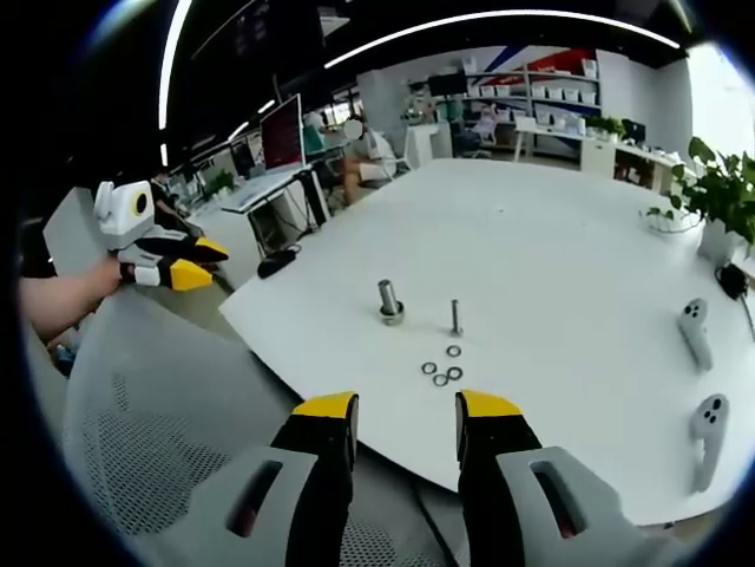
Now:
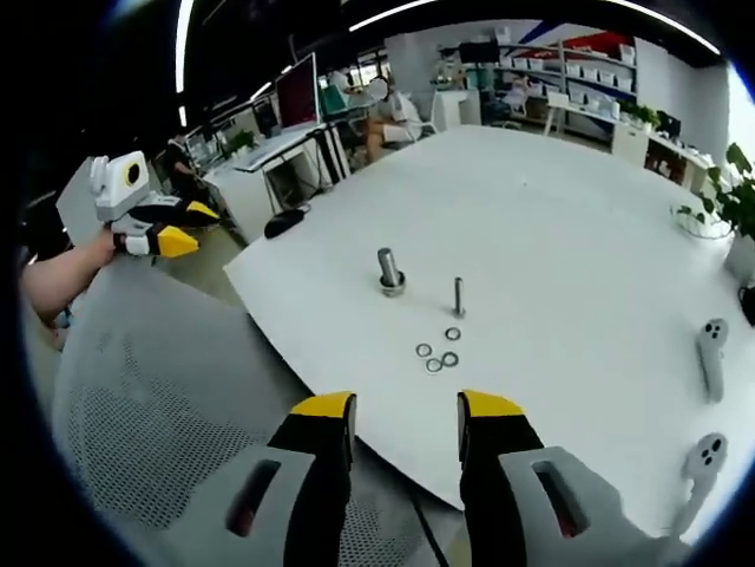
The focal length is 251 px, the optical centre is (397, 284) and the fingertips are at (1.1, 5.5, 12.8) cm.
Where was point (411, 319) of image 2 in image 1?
[412, 343]
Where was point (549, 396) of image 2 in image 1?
[548, 394]
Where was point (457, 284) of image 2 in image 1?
[453, 306]
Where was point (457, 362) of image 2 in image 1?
[461, 375]
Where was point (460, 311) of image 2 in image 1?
[458, 330]
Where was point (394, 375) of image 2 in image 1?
[404, 393]
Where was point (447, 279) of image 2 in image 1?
[444, 302]
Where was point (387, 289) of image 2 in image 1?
[387, 318]
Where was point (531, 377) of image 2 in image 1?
[530, 380]
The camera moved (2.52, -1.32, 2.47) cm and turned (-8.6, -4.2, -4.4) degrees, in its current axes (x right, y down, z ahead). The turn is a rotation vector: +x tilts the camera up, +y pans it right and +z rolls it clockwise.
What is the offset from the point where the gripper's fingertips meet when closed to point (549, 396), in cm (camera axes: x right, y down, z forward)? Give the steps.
Same point in image 1: (548, 394)
Lens distortion: too large to triangulate
Depth ≈ 20.5 cm
Right of the camera ≈ 15.7 cm
Down from the camera ≈ 11.5 cm
From the fingertips = (right, down, depth) − fingertips = (15.7, 11.5, 20.5) − (1.1, 5.5, 12.8) = (14.6, 6.0, 7.7) cm
If I closed now, would that point be between the fingertips? no
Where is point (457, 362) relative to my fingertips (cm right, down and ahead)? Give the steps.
Same point in image 1: (461, 375)
Lens distortion: too large to triangulate
Depth ≈ 25.9 cm
Right of the camera ≈ 6.5 cm
Down from the camera ≈ 8.5 cm
From the fingertips = (right, down, depth) − fingertips = (6.5, 8.5, 25.9) − (1.1, 5.5, 12.8) = (5.4, 3.0, 13.1) cm
If I closed now, would that point be between the fingertips? no
